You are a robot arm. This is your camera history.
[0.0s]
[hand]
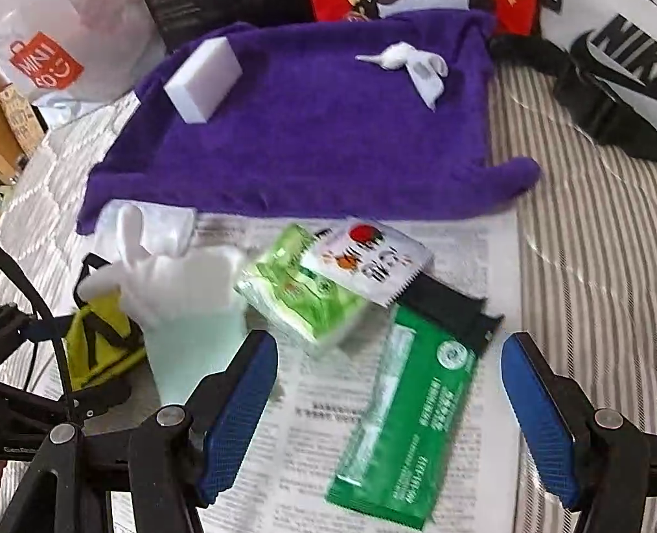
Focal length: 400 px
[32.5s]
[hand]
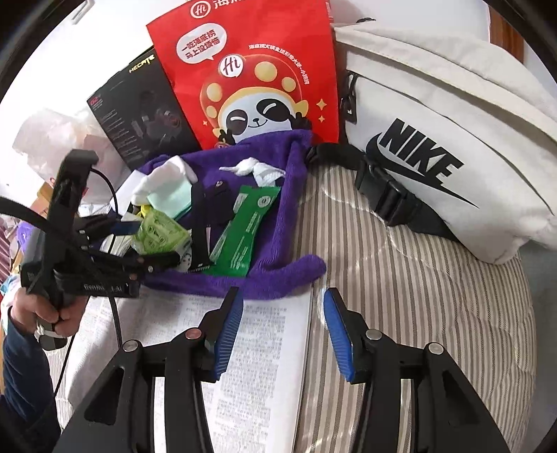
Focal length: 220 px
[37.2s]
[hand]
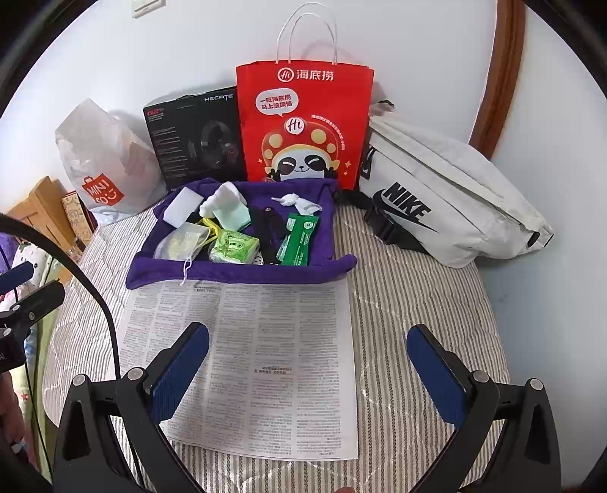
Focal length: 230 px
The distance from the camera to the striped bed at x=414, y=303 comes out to 34 cm.
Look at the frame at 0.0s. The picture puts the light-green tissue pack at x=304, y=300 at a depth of 22 cm.
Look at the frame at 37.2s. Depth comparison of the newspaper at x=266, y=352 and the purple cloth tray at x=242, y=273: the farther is the purple cloth tray.
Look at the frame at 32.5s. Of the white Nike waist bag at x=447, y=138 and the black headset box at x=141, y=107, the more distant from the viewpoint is the black headset box.
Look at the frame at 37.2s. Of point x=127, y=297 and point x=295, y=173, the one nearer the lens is point x=127, y=297.
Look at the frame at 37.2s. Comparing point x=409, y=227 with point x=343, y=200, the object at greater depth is point x=343, y=200.
